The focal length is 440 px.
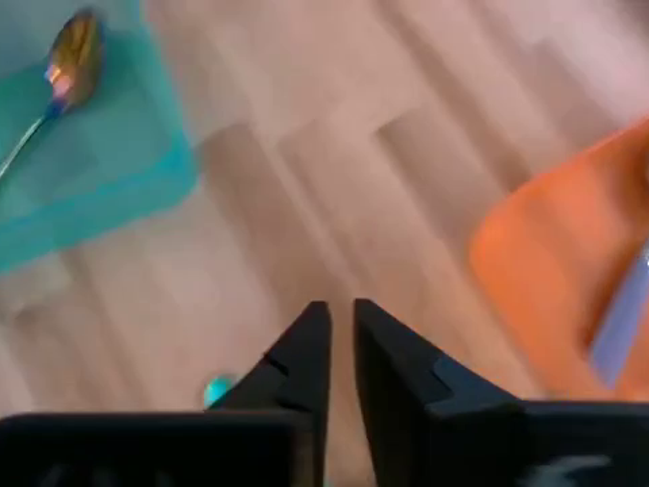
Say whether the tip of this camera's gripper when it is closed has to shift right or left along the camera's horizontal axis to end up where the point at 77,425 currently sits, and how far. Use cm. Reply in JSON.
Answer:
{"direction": "left", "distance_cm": 2.3}

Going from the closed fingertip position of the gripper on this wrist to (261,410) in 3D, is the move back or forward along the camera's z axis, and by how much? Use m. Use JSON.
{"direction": "back", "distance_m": 0.053}

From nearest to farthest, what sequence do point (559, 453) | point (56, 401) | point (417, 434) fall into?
point (559, 453) < point (417, 434) < point (56, 401)

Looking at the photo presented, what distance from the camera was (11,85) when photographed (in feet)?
0.774

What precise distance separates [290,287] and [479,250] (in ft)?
0.329

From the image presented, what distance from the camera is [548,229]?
23.6 centimetres

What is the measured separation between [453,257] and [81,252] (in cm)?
19.7

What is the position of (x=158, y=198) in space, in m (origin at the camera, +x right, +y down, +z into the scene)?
(-0.090, -0.024, 0.231)

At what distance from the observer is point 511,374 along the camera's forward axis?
225 mm

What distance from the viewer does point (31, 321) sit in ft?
0.718

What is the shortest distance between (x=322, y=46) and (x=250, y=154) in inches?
2.93

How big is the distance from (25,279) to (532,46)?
0.305m

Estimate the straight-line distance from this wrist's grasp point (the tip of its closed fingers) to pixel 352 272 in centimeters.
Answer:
12.0

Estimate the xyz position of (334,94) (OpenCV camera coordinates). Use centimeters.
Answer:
(0.5, -8.3, 24.3)

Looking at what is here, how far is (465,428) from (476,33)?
0.254m

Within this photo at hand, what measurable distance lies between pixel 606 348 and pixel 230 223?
0.661ft

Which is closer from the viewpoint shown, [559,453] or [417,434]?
[559,453]

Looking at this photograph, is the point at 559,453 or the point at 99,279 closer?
the point at 559,453

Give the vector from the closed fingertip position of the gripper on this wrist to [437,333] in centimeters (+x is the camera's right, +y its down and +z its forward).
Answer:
(5.3, 2.7, 11.7)

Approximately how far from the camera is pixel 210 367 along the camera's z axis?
0.220 m

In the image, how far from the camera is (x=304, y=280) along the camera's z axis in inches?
8.97

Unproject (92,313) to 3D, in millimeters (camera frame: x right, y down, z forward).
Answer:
(-121, 36, 221)

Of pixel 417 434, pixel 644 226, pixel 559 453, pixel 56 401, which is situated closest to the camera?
pixel 559 453

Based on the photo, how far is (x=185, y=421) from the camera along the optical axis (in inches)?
1.34

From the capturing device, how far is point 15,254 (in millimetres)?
223

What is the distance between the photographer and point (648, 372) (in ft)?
0.745
